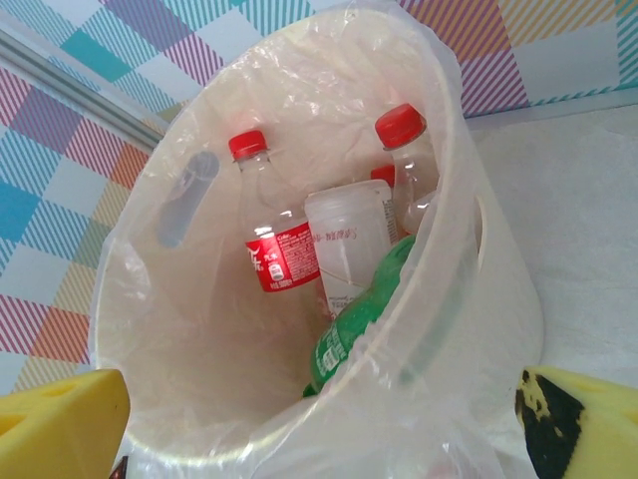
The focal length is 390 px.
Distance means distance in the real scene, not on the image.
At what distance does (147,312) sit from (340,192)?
0.17 metres

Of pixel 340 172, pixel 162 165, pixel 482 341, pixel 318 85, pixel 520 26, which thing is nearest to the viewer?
pixel 482 341

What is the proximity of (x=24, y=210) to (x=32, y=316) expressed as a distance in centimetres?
18.6

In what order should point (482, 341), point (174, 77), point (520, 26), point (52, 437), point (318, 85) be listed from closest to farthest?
point (52, 437) → point (482, 341) → point (318, 85) → point (520, 26) → point (174, 77)

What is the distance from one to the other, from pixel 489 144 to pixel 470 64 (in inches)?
3.76

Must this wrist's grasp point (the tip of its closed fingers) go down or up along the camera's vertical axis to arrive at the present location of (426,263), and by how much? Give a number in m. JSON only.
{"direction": "up", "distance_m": 0.027}

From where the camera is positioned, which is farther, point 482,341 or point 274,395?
point 274,395

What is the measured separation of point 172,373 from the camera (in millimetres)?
257

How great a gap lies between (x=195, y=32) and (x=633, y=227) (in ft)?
1.78

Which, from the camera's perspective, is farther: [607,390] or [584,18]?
[584,18]

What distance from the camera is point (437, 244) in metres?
0.13

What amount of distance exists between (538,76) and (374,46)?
0.31m

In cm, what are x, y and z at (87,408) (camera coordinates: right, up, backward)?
(-4.6, -3.4, -7.8)

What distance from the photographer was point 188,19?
0.50 m

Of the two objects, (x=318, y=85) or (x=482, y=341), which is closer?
(x=482, y=341)

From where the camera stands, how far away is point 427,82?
164mm

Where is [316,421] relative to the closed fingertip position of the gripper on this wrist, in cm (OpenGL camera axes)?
(-0.1, -2.7, -4.0)

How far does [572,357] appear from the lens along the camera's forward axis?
341 mm

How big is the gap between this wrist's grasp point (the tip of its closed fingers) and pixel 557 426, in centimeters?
5.0

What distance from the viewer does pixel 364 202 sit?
28.3 cm

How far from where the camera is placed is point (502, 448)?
0.35m

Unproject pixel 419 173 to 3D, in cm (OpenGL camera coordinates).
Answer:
(7.4, 4.8, -27.7)

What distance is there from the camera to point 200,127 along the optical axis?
1.014 feet

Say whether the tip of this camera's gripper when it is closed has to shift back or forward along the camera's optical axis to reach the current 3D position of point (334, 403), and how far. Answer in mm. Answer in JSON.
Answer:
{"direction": "forward", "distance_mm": 39}

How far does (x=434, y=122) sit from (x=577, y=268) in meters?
0.30

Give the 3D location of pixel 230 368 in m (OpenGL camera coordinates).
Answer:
(-0.063, -0.097, -0.296)

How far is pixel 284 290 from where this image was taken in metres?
0.35
